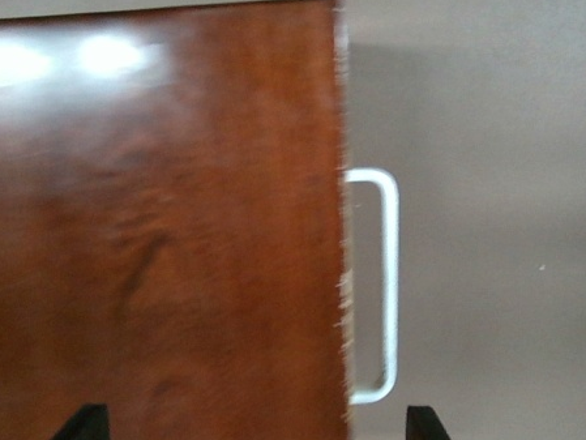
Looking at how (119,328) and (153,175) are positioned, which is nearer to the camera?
(153,175)

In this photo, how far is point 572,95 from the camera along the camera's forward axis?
45.5cm

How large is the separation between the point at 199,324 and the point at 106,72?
0.468 feet

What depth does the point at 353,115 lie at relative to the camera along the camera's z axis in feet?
1.526

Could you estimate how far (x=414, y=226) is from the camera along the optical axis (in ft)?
1.602

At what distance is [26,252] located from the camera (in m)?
0.279

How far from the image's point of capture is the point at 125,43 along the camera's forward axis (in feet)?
0.826

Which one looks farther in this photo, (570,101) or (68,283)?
(570,101)

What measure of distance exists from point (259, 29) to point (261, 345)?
168 mm

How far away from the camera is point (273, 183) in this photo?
26.5 centimetres

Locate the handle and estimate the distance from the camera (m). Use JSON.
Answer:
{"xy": [390, 289], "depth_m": 0.503}

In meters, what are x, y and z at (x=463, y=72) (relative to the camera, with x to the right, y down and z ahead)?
(0.151, -0.130, 0.454)

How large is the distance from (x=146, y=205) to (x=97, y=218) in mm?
29

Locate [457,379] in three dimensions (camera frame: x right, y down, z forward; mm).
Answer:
(173, 167, 525)

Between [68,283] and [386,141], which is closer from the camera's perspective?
[68,283]

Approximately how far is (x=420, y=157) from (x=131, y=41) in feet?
0.980

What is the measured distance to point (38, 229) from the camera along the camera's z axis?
0.904 feet

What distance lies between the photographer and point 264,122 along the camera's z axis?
0.258 m
